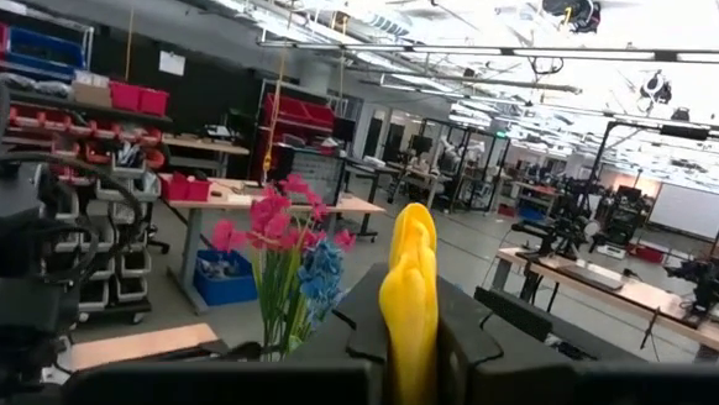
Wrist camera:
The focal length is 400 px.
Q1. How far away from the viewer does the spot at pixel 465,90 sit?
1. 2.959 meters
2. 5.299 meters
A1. 2

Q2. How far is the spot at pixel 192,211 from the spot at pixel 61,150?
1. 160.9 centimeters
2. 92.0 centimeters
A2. 2

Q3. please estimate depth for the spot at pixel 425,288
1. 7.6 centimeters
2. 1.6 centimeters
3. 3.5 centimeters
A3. 1

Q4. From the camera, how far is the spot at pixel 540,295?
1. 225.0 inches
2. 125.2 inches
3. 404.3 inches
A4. 2

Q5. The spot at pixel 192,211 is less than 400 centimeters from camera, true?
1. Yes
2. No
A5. 1

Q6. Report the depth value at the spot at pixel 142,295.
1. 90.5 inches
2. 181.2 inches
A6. 1

